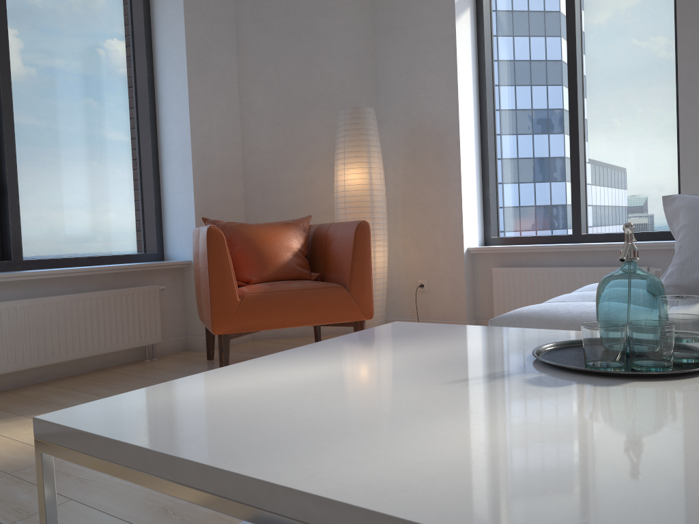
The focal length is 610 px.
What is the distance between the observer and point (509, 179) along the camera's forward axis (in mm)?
4354

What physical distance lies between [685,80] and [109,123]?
346 centimetres

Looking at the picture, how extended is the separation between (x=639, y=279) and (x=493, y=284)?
288cm

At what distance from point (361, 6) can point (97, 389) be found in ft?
10.3

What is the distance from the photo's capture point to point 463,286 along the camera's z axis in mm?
4108

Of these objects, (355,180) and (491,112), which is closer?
(355,180)

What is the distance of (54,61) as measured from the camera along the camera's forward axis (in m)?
3.68

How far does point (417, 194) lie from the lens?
427 centimetres

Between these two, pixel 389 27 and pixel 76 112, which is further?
pixel 389 27

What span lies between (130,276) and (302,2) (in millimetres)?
2271

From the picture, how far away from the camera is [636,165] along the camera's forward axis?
12.7ft

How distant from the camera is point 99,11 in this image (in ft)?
12.9

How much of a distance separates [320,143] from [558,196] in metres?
1.71

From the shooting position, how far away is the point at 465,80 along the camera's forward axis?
4.14m

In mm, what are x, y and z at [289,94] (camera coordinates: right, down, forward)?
(-432, -1197, 4325)

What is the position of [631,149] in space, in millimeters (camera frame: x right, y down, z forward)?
(1803, -719, 3877)

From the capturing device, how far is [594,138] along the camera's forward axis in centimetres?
400

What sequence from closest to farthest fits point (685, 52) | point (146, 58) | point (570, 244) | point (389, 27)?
point (685, 52) < point (570, 244) < point (146, 58) < point (389, 27)

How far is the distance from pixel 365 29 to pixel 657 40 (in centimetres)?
193

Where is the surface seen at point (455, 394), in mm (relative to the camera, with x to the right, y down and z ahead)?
(170, 213, 970)

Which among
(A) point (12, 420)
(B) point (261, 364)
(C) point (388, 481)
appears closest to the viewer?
(C) point (388, 481)

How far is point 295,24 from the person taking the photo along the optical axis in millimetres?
4316

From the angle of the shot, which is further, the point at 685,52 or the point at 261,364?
the point at 685,52
